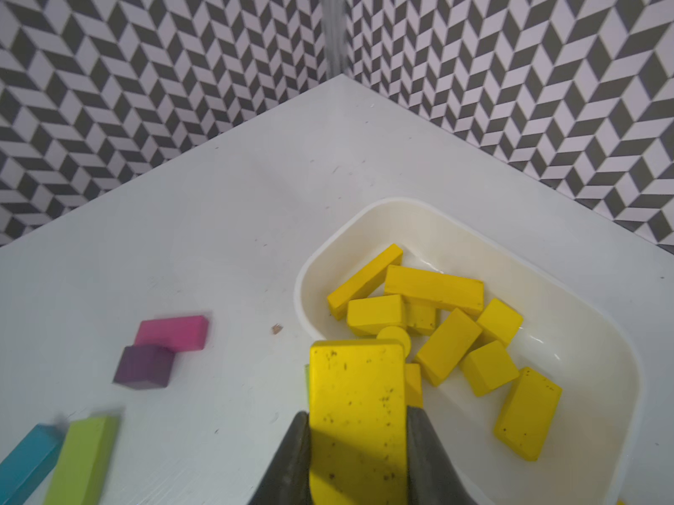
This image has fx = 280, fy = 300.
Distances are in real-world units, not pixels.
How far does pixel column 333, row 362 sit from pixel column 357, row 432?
1.9 centimetres

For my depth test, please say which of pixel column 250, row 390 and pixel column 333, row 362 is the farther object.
Pixel column 250, row 390

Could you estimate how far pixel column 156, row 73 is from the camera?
42.3 centimetres

